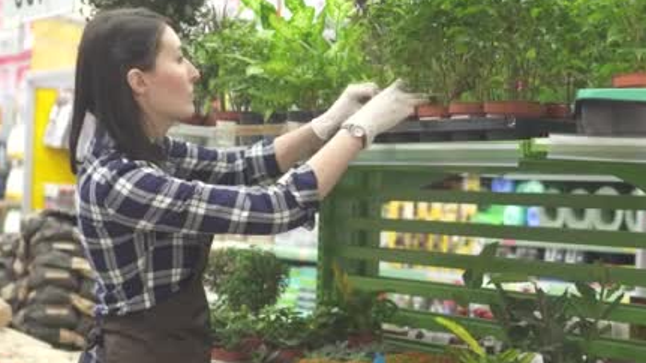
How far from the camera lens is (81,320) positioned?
6748 mm

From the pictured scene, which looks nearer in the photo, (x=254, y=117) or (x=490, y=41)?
(x=490, y=41)

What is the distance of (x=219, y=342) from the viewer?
10.4ft

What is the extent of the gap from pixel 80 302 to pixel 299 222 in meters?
4.66

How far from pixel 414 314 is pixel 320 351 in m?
0.48

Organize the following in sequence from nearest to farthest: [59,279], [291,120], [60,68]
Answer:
1. [291,120]
2. [59,279]
3. [60,68]

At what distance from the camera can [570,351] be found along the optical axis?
8.28ft

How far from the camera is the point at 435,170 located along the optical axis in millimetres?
3325

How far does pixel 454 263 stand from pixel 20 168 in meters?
7.67

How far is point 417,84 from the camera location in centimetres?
260

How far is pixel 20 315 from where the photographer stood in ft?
22.4

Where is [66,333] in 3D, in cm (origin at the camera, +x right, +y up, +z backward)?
(-140, -83, -664)

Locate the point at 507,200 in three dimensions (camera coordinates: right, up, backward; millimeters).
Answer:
(468, -47, -3061)

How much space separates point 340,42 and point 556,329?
903 millimetres

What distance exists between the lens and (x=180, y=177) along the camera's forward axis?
2.81 metres

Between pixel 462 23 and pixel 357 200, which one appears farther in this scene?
pixel 357 200

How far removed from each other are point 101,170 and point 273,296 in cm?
128

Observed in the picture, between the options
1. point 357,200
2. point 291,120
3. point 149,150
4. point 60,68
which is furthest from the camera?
point 60,68

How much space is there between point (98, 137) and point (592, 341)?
113 centimetres

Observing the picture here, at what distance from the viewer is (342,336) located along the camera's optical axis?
326 cm

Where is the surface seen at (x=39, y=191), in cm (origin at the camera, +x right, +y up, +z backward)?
(-190, -7, -815)

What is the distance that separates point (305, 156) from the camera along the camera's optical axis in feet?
9.15
